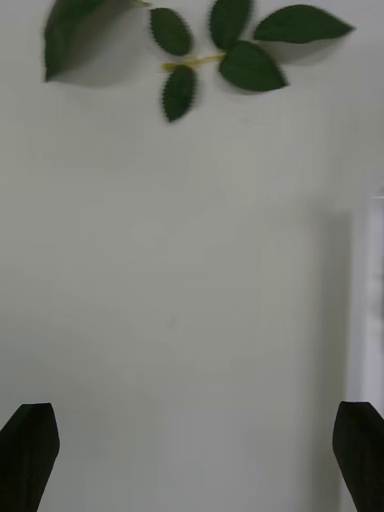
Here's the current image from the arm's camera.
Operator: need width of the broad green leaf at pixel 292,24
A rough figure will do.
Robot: 0.03 metres
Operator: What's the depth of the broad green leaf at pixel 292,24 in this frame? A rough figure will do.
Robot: 0.24 metres
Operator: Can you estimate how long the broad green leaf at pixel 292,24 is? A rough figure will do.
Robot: 0.07 metres
